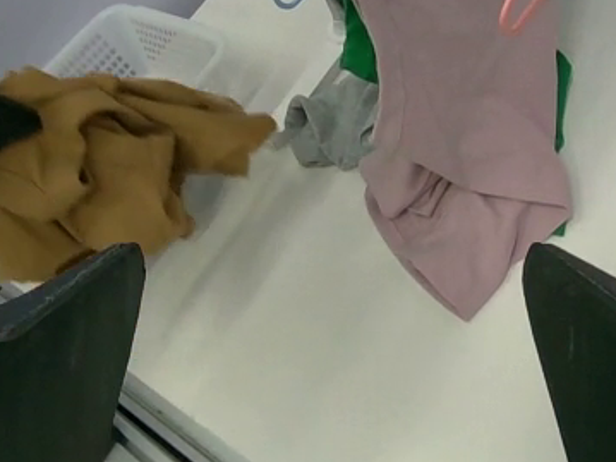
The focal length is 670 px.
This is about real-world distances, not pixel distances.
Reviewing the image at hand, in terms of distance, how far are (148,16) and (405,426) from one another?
0.61 metres

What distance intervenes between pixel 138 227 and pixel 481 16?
32.6cm

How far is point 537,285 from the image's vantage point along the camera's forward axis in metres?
0.14

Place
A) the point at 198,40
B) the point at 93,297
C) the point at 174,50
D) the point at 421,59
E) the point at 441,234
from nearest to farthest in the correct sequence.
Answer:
the point at 93,297 < the point at 421,59 < the point at 441,234 < the point at 198,40 < the point at 174,50

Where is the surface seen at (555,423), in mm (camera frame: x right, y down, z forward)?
(193, 149, 528)

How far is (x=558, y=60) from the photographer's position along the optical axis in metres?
0.67

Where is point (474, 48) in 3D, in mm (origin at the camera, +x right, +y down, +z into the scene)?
(142, -155, 556)

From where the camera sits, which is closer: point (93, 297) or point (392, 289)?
point (93, 297)

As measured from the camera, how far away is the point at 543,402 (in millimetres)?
540

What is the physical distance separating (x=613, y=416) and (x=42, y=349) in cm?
8.6

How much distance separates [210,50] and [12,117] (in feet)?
1.30

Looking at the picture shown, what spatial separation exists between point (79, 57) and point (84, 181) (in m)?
0.47

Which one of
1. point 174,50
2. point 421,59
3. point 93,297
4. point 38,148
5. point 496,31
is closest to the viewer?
point 93,297

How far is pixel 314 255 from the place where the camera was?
698 millimetres

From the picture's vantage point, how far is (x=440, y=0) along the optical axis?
1.671 ft

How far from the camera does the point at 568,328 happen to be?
121 millimetres

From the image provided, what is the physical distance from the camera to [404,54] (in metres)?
0.51

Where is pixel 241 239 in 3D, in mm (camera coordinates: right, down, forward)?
(-73, 8, 748)

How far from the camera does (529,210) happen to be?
610 millimetres

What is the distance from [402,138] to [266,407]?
0.28 metres

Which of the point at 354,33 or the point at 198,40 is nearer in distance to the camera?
the point at 354,33

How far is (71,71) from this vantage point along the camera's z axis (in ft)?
2.95
